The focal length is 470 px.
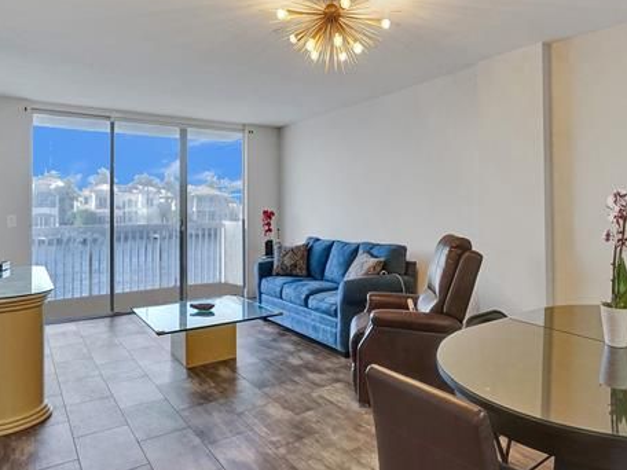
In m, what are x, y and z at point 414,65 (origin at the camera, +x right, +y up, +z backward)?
(0.89, 1.47, -3.86)

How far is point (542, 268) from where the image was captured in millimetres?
3260

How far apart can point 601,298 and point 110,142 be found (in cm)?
565

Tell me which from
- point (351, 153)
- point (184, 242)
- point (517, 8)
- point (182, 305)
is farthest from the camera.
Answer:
point (184, 242)

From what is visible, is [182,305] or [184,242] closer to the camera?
[182,305]

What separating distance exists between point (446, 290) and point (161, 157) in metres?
4.66

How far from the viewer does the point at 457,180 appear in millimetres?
4097

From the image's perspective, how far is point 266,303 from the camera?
557 cm

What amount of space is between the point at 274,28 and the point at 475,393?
2.71 metres

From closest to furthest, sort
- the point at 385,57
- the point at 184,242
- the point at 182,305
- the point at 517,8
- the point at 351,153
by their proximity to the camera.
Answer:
the point at 517,8 < the point at 385,57 < the point at 182,305 < the point at 351,153 < the point at 184,242

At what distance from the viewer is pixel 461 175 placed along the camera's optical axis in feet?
13.3

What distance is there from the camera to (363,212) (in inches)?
210

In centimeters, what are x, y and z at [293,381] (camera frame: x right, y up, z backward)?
(-11, -109, -369)

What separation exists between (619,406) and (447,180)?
3.17 meters

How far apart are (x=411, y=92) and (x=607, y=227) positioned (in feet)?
7.80

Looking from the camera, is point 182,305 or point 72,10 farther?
point 182,305

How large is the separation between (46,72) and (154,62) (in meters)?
1.10

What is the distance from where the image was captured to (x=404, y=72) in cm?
407

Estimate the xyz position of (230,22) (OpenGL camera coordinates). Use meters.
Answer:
(-0.52, 1.40, -3.11)

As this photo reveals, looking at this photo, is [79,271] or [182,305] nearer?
[182,305]

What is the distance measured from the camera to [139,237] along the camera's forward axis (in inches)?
253

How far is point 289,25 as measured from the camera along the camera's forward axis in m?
3.10

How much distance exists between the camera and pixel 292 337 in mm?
4892
